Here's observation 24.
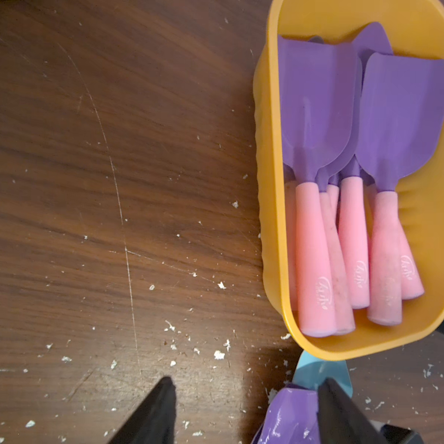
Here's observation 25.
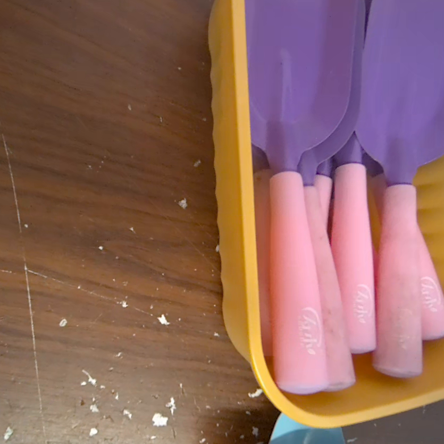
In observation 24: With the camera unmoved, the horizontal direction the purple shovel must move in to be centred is left.
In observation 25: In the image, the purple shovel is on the right.
